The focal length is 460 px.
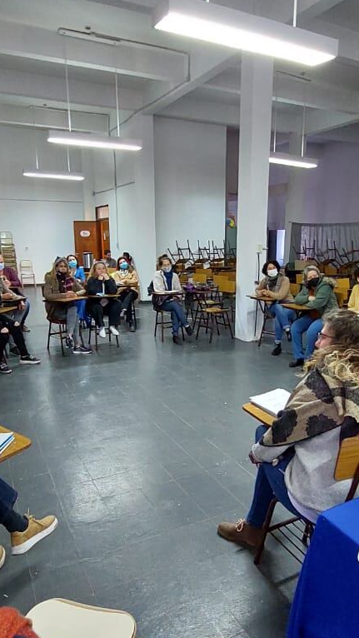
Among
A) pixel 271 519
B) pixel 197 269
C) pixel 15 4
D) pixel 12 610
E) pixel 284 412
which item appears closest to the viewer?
pixel 12 610

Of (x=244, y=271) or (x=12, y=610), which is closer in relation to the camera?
(x=12, y=610)

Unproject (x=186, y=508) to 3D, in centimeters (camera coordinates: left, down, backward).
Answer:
(-4, 106, -249)

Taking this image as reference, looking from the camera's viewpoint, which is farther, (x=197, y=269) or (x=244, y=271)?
(x=197, y=269)

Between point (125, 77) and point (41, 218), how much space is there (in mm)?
4659

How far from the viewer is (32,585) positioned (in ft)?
6.41

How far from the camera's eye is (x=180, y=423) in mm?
3642

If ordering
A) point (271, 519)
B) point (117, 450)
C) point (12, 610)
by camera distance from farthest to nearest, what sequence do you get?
1. point (117, 450)
2. point (271, 519)
3. point (12, 610)

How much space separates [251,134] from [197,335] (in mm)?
2848

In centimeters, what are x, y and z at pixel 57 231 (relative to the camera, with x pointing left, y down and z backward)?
(326, -229, -1275)

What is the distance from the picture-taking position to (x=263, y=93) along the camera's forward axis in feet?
20.4

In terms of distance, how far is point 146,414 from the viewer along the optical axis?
12.6ft

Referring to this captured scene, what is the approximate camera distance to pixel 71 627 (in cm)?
125

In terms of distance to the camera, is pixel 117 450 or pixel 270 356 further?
pixel 270 356

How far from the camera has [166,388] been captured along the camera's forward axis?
4.48 m

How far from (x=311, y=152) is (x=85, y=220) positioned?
22.3 feet

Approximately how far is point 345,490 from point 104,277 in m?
5.31

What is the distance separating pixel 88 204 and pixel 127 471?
11.0m

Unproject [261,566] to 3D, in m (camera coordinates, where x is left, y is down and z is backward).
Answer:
(-0.38, 1.14, -2.02)

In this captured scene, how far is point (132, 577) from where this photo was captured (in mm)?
1975

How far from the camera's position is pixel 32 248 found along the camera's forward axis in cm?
1249

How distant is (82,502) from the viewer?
2.58 m

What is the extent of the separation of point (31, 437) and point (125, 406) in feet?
2.88
